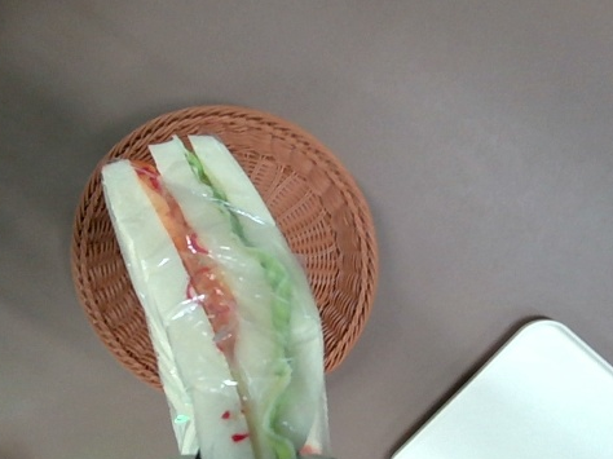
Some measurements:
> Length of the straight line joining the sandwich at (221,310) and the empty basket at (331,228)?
around 37.1 centimetres
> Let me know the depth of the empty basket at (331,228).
around 50.5 centimetres
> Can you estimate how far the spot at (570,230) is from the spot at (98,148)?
around 48.6 centimetres
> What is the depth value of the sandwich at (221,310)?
around 13.8 centimetres
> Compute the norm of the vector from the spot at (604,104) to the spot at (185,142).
around 44.0 centimetres
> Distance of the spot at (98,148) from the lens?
around 51.7 centimetres
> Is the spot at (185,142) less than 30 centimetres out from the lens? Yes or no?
yes
